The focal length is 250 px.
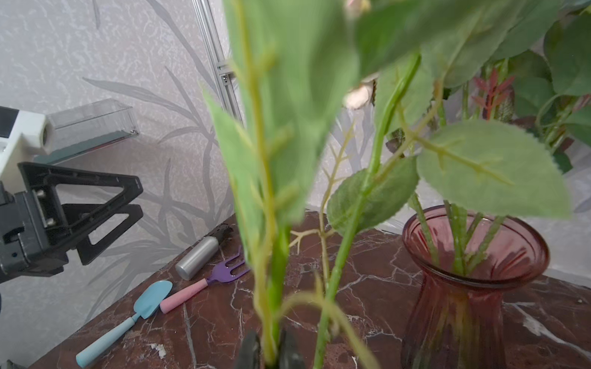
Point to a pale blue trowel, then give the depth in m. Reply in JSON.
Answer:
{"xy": [125, 323], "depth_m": 0.473}

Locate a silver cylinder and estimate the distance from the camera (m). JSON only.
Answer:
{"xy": [198, 257], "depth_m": 0.581}

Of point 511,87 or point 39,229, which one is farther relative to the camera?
point 511,87

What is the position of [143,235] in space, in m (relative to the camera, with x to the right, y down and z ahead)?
(-0.419, 0.131, 0.644)

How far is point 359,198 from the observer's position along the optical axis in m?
0.12

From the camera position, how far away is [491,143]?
0.366 ft

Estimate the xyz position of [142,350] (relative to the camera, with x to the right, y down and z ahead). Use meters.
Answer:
(-0.287, 0.291, 0.432)

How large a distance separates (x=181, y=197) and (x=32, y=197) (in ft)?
1.90

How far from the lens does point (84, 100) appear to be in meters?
0.52

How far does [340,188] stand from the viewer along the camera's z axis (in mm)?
131

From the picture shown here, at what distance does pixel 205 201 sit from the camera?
2.552ft

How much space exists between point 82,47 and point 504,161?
717 mm

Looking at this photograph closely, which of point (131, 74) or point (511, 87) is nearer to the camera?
point (511, 87)

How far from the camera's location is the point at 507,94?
0.23 m

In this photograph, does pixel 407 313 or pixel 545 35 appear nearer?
pixel 545 35

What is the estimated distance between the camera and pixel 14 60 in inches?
16.83

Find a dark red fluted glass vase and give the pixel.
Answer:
[472,300]

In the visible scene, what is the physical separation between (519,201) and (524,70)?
168 mm

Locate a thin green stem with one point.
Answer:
(275, 273)

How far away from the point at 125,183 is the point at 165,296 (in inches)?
16.00

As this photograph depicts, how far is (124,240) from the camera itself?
0.61 meters
